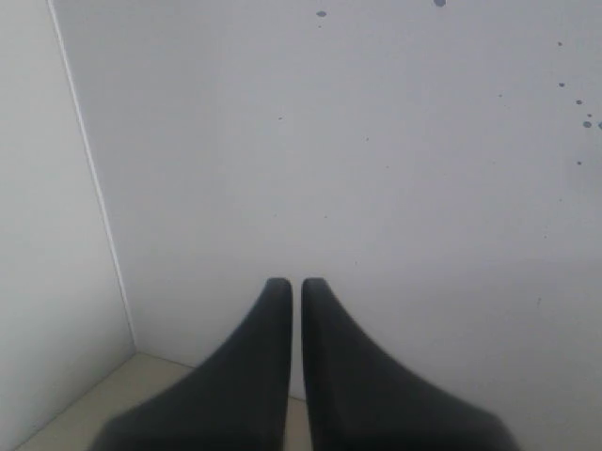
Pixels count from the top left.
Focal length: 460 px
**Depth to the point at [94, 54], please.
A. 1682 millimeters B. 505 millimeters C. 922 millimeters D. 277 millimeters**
B.

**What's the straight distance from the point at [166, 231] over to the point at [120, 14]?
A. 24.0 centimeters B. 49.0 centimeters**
A.

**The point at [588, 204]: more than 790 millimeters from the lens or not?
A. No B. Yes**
A.

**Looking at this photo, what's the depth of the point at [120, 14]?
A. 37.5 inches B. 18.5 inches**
B.

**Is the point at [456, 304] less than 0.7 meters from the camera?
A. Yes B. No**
A.

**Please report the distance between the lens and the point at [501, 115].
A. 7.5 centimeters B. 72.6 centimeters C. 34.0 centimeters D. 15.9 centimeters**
C.

